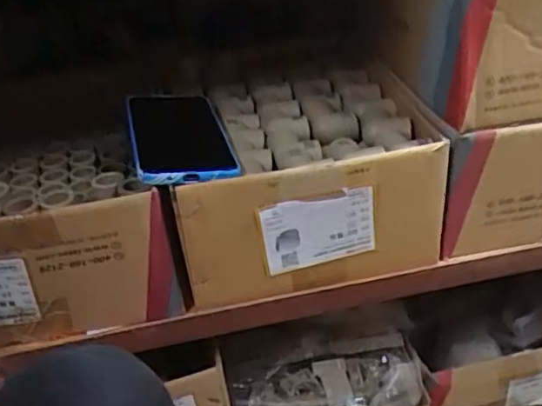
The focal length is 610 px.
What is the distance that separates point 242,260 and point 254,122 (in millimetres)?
133

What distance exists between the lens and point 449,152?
48.0 centimetres

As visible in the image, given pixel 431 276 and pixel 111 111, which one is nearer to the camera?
pixel 431 276

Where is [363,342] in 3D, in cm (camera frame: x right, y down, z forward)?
(10.5, 15.8, 69.8)

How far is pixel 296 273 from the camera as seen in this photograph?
1.649ft

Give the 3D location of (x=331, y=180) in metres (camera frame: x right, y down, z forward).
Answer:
(0.045, -0.017, 0.460)

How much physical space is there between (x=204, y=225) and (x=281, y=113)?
152 mm

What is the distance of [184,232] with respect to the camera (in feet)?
1.509

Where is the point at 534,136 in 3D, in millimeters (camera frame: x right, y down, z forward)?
(205, -52, 485)

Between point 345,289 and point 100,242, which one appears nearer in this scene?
point 100,242

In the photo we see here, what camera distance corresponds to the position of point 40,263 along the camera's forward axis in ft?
1.440

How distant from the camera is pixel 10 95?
2.229 ft

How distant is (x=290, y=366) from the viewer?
2.331 feet

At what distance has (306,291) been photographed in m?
0.511

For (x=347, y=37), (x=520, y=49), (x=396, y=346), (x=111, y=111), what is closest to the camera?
(x=520, y=49)

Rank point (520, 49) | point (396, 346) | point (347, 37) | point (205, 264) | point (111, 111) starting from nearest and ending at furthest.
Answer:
point (520, 49) → point (205, 264) → point (111, 111) → point (396, 346) → point (347, 37)

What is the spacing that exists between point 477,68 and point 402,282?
0.187 m

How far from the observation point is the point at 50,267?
44.2 cm

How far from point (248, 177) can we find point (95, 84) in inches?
10.56

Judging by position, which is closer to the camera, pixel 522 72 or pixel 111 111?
pixel 522 72

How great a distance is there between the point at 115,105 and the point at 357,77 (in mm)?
244

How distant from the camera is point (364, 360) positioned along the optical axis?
28.34 inches

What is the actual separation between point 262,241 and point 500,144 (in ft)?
0.657
